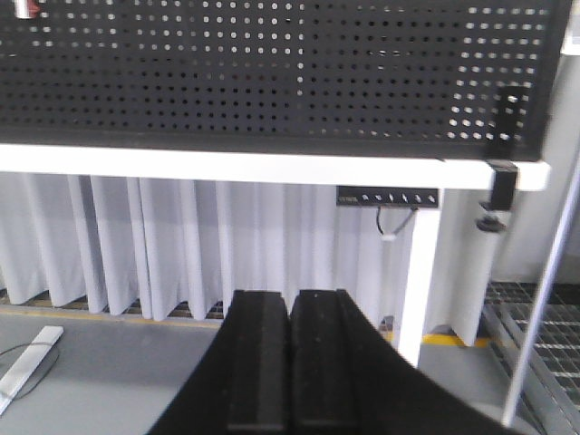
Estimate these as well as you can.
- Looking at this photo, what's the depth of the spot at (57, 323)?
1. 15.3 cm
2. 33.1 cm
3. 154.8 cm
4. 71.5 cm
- 3.
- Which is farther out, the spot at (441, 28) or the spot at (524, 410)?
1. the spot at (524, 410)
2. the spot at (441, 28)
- 1.
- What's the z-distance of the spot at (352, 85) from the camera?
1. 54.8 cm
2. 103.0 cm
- 1.
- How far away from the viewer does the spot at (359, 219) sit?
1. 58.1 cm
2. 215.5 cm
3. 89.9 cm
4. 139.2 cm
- 4.
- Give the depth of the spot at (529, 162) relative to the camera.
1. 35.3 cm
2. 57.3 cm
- 2.
